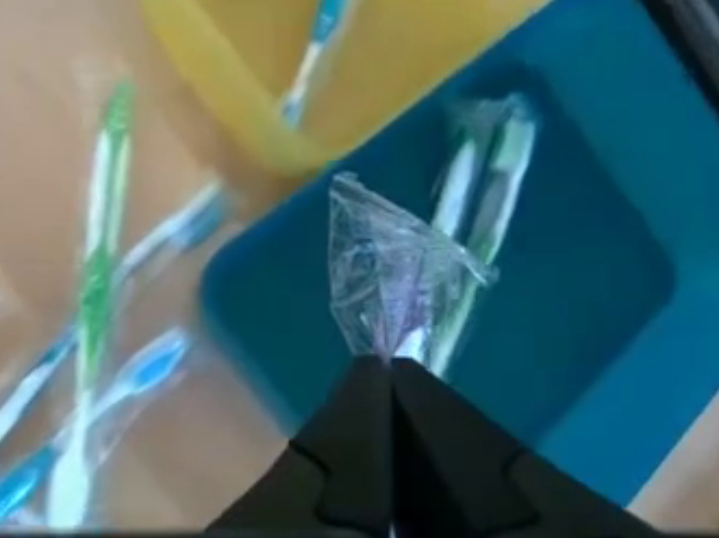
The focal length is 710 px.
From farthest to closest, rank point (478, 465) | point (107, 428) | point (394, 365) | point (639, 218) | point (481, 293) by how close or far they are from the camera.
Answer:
point (639, 218) > point (481, 293) > point (107, 428) > point (394, 365) > point (478, 465)

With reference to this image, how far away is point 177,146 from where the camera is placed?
31.3 centimetres

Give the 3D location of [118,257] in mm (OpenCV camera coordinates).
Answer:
(-99, -5, 286)

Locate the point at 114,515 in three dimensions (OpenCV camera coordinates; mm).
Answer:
(-99, 99, 279)

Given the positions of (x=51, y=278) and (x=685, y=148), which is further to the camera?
(x=685, y=148)

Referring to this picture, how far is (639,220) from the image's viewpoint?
16.04 inches

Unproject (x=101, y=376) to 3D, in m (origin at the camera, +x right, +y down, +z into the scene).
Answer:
(-0.099, 0.041, 0.266)

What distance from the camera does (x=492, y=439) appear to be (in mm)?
78

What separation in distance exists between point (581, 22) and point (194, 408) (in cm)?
26.5

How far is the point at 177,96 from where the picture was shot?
317 mm

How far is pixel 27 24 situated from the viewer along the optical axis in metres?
0.30

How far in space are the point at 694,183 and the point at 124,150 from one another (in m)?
0.29

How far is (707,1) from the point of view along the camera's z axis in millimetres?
1667

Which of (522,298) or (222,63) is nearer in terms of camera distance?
(222,63)

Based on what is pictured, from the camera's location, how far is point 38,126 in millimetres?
292

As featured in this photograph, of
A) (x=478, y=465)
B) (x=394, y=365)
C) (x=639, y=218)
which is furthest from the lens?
(x=639, y=218)

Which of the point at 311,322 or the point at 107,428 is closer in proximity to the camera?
the point at 107,428

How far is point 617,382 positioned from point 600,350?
0.88 inches

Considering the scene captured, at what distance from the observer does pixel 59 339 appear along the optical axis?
0.898ft

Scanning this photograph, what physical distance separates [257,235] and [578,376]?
7.31 inches

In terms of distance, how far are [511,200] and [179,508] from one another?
8.49 inches

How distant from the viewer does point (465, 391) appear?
0.35 metres

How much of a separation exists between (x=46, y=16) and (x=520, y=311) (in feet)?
0.87
